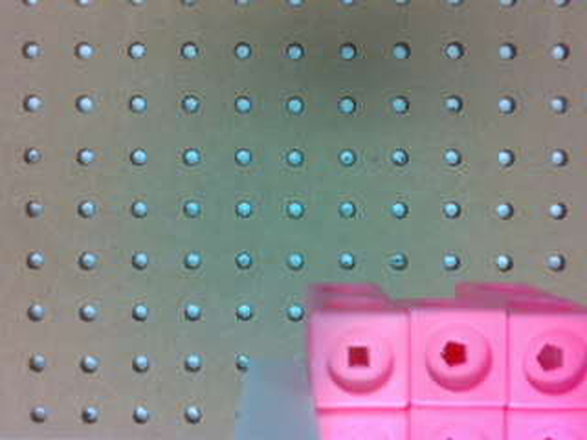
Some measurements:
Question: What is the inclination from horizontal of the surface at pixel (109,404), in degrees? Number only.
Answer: 0

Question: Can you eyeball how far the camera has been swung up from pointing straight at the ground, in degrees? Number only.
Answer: 2

